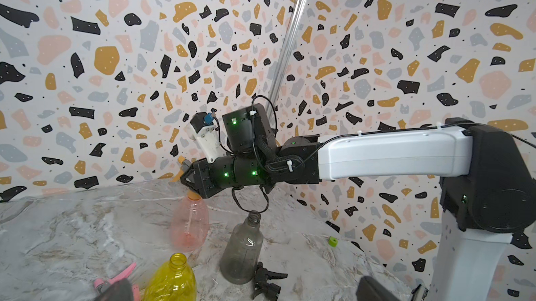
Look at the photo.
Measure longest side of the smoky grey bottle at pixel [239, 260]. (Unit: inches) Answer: 6.2 inches
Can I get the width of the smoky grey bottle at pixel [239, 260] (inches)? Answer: 2.8 inches
